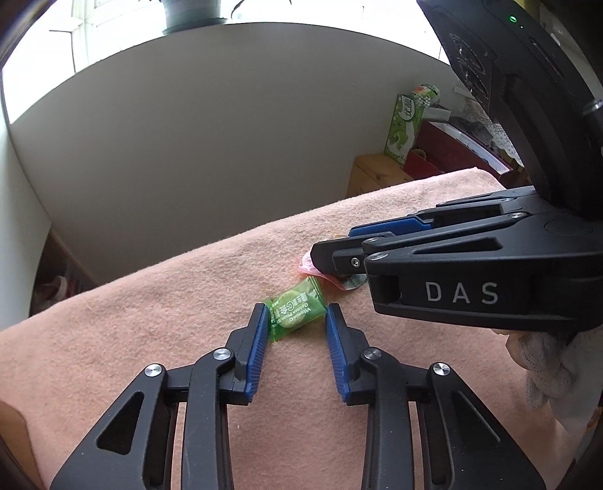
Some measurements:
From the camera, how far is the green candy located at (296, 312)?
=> 119 mm
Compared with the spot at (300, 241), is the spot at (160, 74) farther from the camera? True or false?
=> true
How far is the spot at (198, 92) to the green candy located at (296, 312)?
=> 486 mm
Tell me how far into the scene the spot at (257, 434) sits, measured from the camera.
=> 86 mm
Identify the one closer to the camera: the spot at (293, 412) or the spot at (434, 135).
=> the spot at (293, 412)
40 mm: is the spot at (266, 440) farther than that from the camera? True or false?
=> true
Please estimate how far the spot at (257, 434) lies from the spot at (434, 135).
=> 767 mm
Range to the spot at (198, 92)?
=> 369 mm
